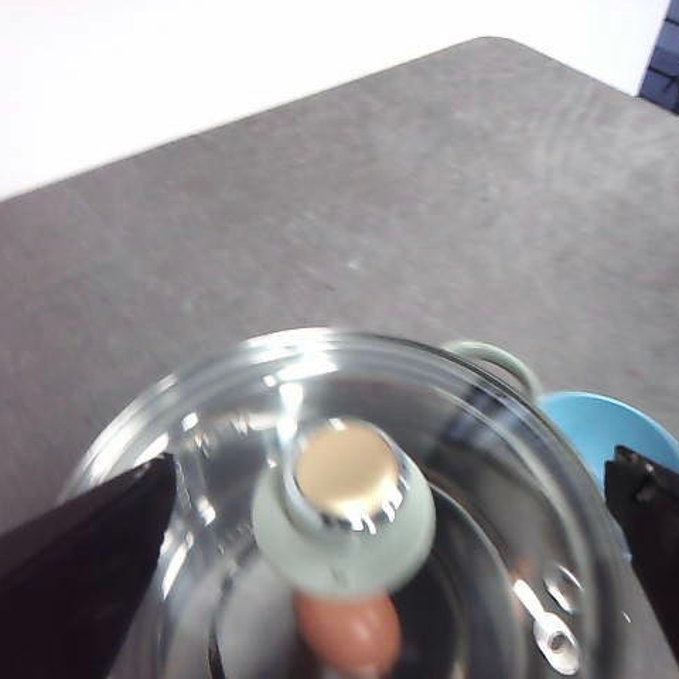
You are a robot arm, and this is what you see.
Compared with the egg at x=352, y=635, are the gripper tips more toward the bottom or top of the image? top
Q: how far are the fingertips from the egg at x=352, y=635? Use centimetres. 21.2
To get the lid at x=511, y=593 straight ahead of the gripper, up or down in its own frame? down
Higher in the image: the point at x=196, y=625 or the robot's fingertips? the robot's fingertips
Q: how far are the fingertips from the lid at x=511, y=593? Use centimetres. 22.0
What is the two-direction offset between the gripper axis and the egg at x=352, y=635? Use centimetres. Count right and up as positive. -2.0, -17.0
